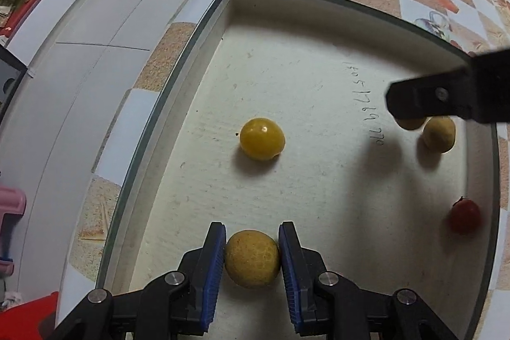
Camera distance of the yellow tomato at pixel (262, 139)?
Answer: 130 mm
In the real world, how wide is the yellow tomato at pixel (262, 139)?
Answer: 24 mm
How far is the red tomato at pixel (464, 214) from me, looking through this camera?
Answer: 118 mm
